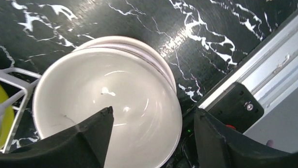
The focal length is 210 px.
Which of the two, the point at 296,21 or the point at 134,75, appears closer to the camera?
the point at 134,75

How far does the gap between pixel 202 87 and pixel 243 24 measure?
9.6cm

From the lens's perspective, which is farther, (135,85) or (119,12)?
(119,12)

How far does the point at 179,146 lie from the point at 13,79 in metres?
0.215

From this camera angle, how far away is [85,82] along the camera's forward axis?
20.0cm

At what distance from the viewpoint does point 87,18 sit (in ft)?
0.795

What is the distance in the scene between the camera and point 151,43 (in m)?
0.258

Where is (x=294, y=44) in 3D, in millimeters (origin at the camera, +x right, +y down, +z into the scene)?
(202, -55, 278)

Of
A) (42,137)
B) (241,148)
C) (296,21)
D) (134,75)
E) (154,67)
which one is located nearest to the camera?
(241,148)

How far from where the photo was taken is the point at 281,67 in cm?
28.6

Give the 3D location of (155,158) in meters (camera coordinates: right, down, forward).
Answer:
(0.006, 0.063, 0.177)

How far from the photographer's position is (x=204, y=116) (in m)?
0.121

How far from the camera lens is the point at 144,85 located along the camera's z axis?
20.3 cm

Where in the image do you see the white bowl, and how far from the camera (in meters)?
[117, 81], 0.213 meters

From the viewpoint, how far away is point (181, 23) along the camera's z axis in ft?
0.834

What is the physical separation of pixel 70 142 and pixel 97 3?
0.628ft

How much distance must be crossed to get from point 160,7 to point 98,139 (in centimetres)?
18.1

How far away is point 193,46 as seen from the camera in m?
0.264
